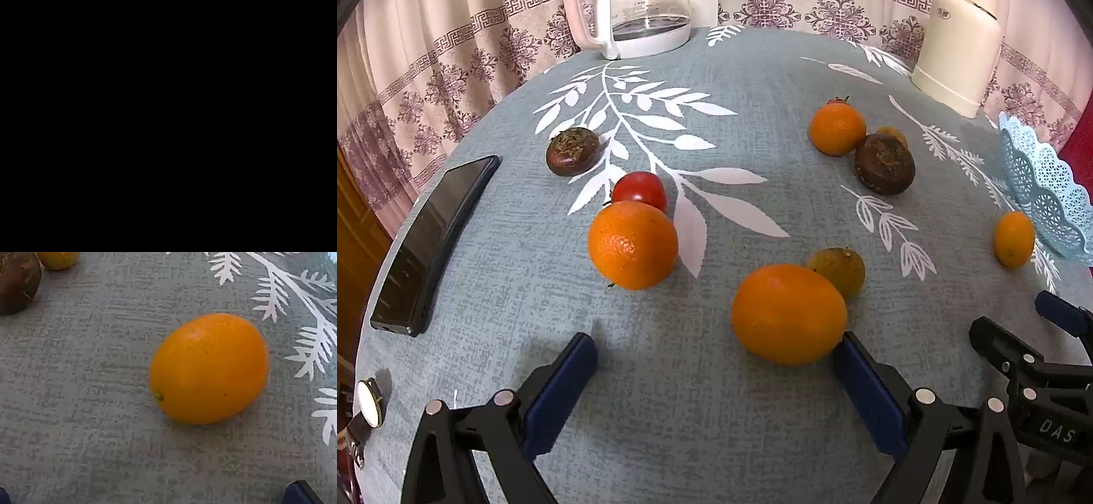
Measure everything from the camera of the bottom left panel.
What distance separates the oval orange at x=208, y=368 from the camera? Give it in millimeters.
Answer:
Roughly 107 millimeters from the viewpoint.
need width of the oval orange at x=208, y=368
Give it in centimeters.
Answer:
4.4 centimeters
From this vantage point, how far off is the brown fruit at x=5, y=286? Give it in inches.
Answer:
Approximately 6.0 inches.
